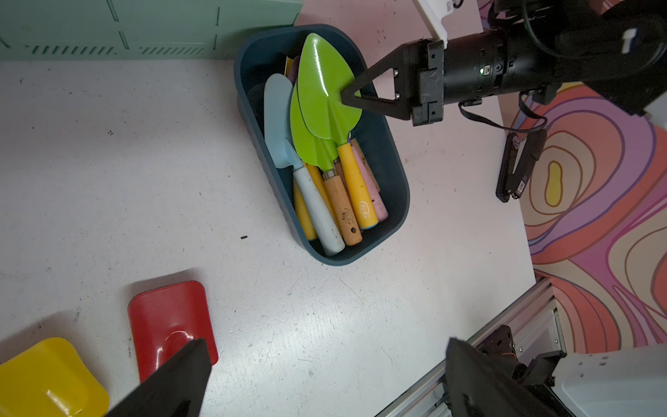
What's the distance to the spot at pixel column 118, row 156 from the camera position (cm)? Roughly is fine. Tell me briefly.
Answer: The spot at pixel column 118, row 156 appears at a camera distance of 24 cm.
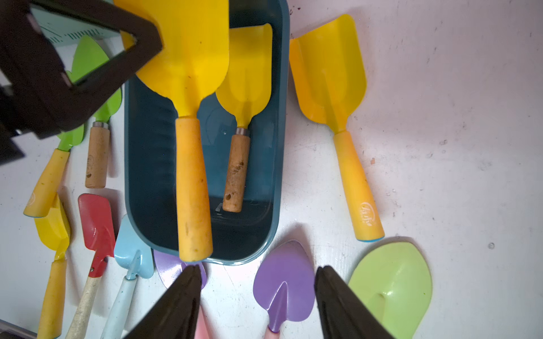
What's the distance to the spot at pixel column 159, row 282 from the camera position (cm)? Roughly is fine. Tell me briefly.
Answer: The spot at pixel column 159, row 282 appears at a camera distance of 28 cm.
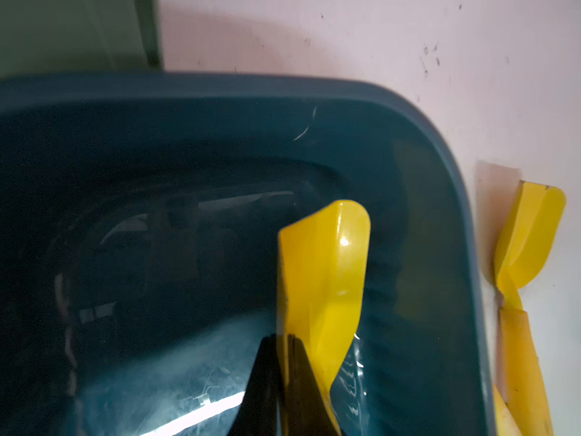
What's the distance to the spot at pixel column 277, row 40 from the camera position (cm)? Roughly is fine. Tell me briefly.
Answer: The spot at pixel column 277, row 40 appears at a camera distance of 13 cm.
